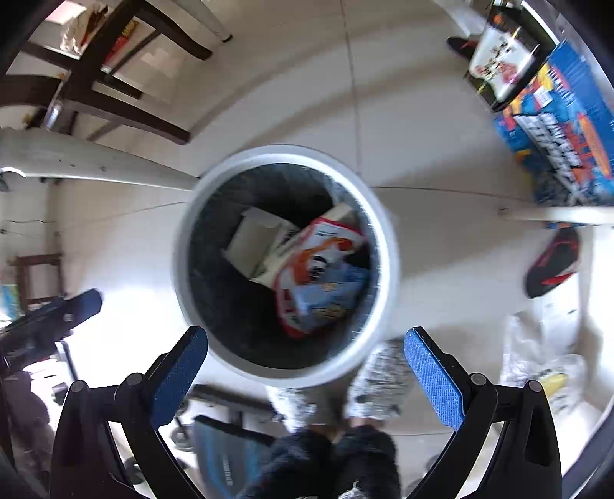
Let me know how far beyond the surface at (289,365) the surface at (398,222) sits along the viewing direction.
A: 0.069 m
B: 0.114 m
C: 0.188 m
C
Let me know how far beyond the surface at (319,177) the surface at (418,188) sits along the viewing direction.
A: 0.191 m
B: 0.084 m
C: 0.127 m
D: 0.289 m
A
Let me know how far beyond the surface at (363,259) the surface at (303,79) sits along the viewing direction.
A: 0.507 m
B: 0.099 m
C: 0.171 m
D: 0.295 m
C
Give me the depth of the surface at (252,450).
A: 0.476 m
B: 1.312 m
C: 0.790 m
A
